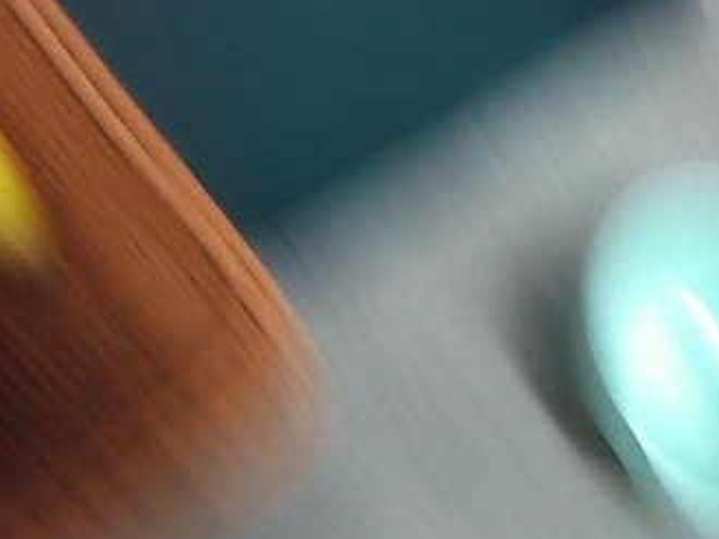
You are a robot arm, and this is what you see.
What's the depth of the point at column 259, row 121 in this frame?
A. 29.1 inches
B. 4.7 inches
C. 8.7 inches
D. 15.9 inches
D
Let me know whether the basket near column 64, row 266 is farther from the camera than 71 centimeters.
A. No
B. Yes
A
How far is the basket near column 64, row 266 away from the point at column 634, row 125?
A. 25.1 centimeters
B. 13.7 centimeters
A
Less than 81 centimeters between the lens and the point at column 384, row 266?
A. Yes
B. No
A
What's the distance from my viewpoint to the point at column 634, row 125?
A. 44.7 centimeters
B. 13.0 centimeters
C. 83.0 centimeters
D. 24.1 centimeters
A
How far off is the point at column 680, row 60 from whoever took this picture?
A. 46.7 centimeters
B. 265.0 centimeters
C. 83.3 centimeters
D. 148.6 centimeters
A
